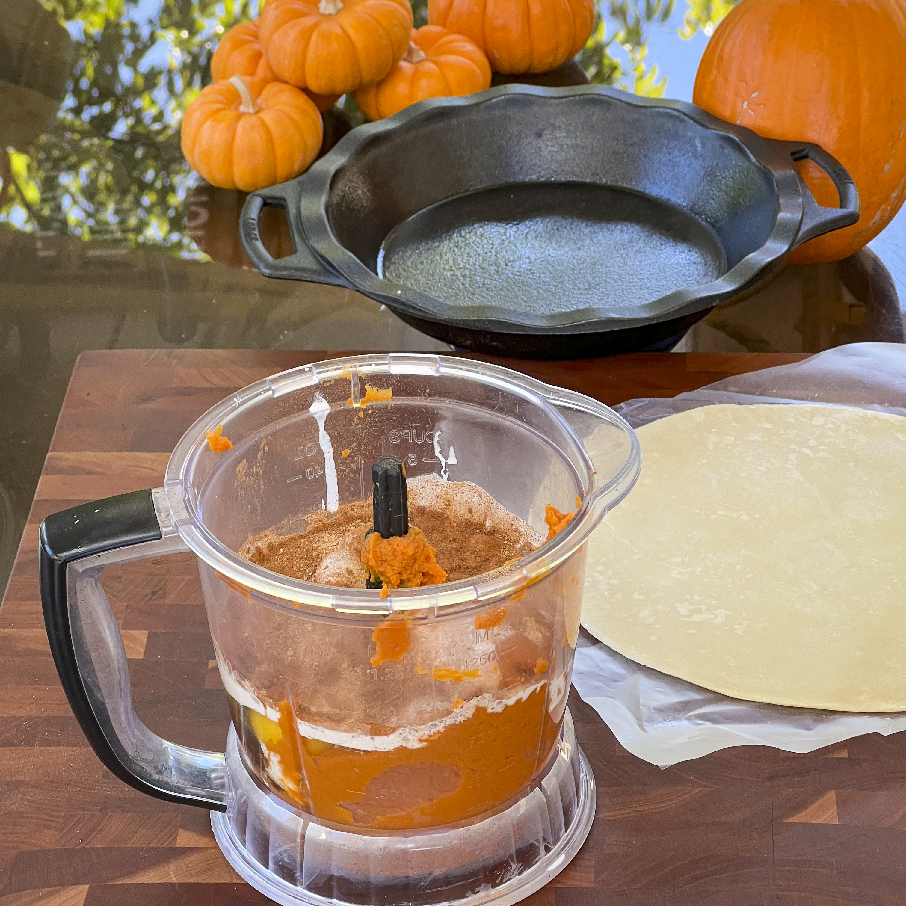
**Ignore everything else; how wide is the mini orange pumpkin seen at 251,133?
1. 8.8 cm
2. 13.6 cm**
1

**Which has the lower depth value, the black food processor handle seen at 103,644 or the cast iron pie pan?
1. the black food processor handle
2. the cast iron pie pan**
1

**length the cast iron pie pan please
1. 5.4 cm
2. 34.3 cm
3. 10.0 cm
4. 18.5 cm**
2

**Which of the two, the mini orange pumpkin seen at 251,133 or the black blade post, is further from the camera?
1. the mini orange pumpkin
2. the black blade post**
1

